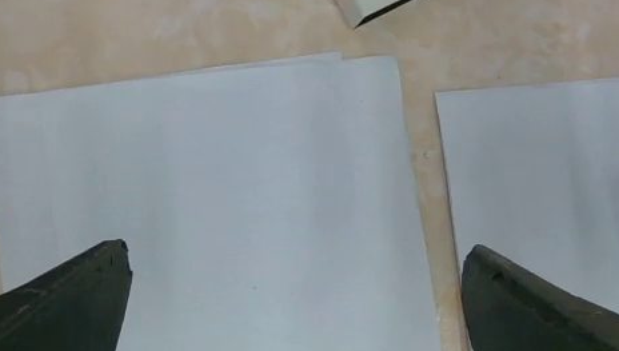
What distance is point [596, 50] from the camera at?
About 379mm.
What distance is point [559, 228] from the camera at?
About 363mm.
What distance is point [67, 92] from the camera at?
About 320mm.
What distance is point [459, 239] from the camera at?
About 352mm.
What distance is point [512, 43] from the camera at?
About 369mm.
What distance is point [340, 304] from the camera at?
About 336mm.
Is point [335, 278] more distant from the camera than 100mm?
Yes.
